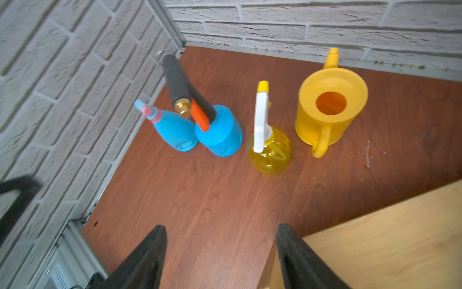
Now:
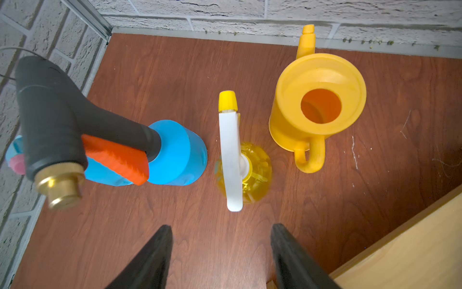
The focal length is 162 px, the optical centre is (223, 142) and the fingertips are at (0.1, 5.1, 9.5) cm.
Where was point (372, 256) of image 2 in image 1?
[358, 219]
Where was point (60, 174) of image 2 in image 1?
[183, 102]
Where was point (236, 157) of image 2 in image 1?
[263, 121]
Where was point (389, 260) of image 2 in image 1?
[372, 224]
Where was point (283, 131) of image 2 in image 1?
[303, 124]
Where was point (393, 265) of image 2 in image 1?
[374, 228]
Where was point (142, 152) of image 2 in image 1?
[206, 115]
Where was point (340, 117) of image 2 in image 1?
[344, 111]
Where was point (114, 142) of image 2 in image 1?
[196, 105]
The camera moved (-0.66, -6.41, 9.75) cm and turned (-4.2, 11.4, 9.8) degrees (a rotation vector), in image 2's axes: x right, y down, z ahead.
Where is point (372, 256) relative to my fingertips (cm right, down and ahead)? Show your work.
In image 1: (358, 219)
Lens distortion: small
Corrected for the turn = (358, 219) rotated by (4.2, -11.4, -9.8) degrees = (316, 178)
Disparity in y = 178 - 256 = -78 px
Pixels from centre = 178 - 142 = 36 px
Depth = (focal length · move down - pixels from centre · move ahead) / disparity = (162 · (-6.41) - 36 · 9.75) / (-78) = (-1038.42 - 351) / (-78) = -1389.42 / (-78) = 17.8 cm
Right of the camera ≈ 16.5 cm
Down from the camera ≈ 11.8 cm
From the fingertips = (right, down, depth) - fingertips = (16.5, 11.8, 17.8) - (0.1, 5.1, 9.5) = (16.4, 6.7, 8.3) cm
Would closing now pinch that exact spot? no
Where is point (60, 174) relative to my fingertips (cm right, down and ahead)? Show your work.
In image 1: (183, 102)
Lens distortion: small
Corrected for the turn = (183, 102) rotated by (4.2, -11.4, -9.8) degrees = (137, 97)
Disparity in x = 137 - 60 = 77 px
Pixels from centre = 137 - 223 = -86 px
Depth = (focal length · move right - pixels from centre · move ahead) / disparity = (162 · (-0.66) - (-86) · 9.75) / 77 = (-106.92 - (-838.5)) / 77 = 731.58 / 77 = 9.5 cm
Right of the camera = (x - centre x) · depth / focal length = (60 - 223) · 9.5 / 162 = -9.6 cm
Down from the camera = (y - centre y) · depth / focal length = (174 - 142) · 9.5 / 162 = 1.9 cm
From the fingertips = (right, down, depth) - fingertips = (-9.6, 1.9, 9.5) - (0.1, 5.1, 9.5) = (-9.7, -3.2, 0.0) cm
Would closing now pinch that exact spot? no
